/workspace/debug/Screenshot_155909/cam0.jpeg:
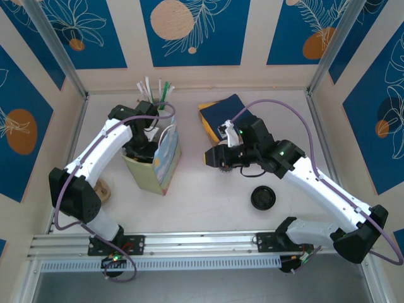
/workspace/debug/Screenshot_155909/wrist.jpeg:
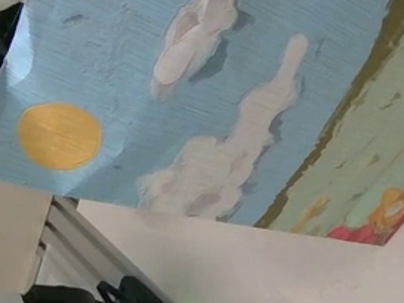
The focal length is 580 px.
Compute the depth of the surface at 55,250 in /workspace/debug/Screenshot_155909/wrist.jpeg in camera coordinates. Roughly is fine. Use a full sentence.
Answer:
Relative to the camera, the surface at 55,250 in /workspace/debug/Screenshot_155909/wrist.jpeg sits at a depth of 29 inches.
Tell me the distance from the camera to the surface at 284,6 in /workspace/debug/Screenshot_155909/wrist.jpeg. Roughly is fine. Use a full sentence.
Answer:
As far as I can tell, the surface at 284,6 in /workspace/debug/Screenshot_155909/wrist.jpeg is 8 inches from the camera.
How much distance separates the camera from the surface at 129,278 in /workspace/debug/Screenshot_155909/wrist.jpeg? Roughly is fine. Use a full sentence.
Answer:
As far as I can tell, the surface at 129,278 in /workspace/debug/Screenshot_155909/wrist.jpeg is 23 inches from the camera.
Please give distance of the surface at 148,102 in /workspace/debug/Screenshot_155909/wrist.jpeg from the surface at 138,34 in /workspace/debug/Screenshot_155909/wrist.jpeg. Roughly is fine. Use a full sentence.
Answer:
Measured in 3D, the distance from the surface at 148,102 in /workspace/debug/Screenshot_155909/wrist.jpeg to the surface at 138,34 in /workspace/debug/Screenshot_155909/wrist.jpeg is 1 inch.
